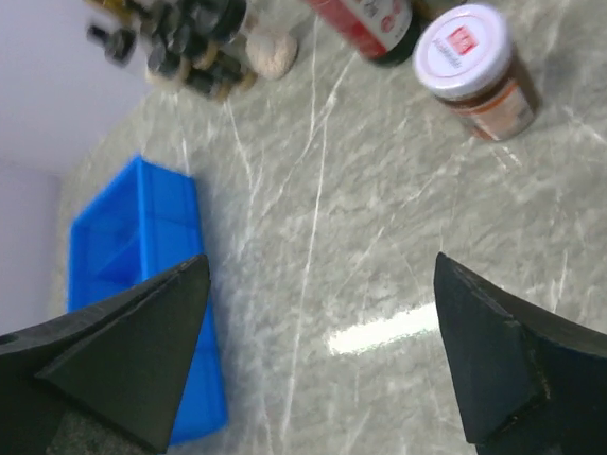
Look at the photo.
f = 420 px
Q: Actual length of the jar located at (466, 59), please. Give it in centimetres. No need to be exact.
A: 11 cm
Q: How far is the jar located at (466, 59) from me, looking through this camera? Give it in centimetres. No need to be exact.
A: 26 cm
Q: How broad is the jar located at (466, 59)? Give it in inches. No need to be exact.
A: 2 in
